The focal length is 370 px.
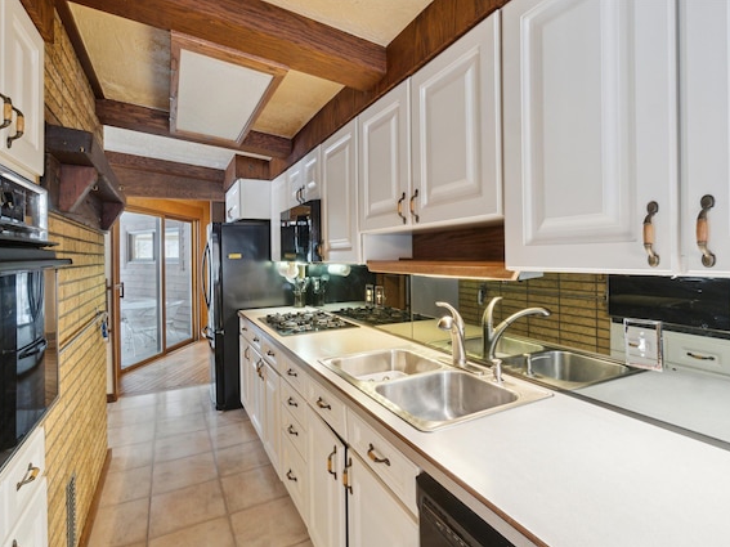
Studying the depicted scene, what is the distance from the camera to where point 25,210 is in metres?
1.01

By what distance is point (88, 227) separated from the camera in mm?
1940

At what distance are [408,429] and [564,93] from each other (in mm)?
1015

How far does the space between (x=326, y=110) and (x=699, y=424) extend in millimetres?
2227

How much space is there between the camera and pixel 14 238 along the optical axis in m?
0.85

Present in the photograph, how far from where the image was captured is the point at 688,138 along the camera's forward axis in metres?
0.78

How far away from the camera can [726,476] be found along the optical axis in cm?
86

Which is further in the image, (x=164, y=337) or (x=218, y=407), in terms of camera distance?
(x=164, y=337)

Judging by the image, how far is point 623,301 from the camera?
120cm

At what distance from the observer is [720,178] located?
0.74 metres

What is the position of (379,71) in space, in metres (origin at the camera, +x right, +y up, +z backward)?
(0.06, 0.92, -1.68)

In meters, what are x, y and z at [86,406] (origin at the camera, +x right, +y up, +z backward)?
(-1.49, -0.71, -1.92)

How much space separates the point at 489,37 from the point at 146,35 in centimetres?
150

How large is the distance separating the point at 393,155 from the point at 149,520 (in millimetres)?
2303

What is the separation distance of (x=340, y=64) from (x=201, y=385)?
369 cm

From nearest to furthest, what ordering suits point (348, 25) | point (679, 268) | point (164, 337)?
1. point (679, 268)
2. point (348, 25)
3. point (164, 337)

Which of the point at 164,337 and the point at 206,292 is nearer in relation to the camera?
the point at 206,292

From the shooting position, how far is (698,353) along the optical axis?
1066 millimetres

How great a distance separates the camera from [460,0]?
4.25ft

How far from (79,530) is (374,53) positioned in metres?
2.63

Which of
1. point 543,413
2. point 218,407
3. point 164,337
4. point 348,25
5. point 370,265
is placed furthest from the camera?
point 164,337

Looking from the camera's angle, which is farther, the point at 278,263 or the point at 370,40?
the point at 278,263

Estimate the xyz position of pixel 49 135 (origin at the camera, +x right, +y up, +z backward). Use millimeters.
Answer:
(-1094, 477, -1237)
